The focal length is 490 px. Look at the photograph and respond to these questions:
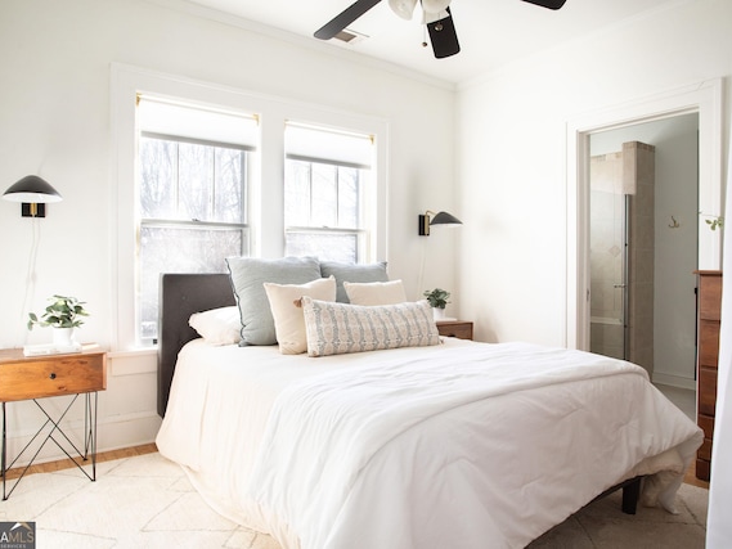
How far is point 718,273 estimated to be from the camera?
2.57 meters

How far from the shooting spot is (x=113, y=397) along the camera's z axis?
9.95 ft

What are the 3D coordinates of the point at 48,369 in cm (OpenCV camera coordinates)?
(-159, 48, 246)

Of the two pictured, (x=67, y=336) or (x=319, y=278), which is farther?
(x=319, y=278)

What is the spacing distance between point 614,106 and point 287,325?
279cm

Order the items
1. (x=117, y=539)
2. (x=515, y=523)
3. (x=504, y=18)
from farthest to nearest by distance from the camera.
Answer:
(x=504, y=18)
(x=117, y=539)
(x=515, y=523)

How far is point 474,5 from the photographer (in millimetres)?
3216

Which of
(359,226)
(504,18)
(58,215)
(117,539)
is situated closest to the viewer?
(117,539)

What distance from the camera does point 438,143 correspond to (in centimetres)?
463

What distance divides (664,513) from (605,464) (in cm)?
71

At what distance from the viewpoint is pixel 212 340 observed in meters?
2.90

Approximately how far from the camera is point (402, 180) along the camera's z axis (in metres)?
4.39

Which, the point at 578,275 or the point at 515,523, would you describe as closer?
the point at 515,523

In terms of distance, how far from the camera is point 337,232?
411cm

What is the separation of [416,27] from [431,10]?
121 cm

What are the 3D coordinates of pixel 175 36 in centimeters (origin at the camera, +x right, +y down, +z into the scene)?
(-125, -156, 322)

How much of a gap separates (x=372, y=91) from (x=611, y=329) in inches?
127

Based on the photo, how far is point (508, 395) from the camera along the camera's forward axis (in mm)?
1665

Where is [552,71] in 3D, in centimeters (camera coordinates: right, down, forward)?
(148, -161, 391)

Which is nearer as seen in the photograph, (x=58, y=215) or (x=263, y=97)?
(x=58, y=215)

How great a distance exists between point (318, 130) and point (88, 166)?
1.70 m

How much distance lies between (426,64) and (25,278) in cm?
338

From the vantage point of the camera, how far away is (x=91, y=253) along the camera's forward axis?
9.77 feet
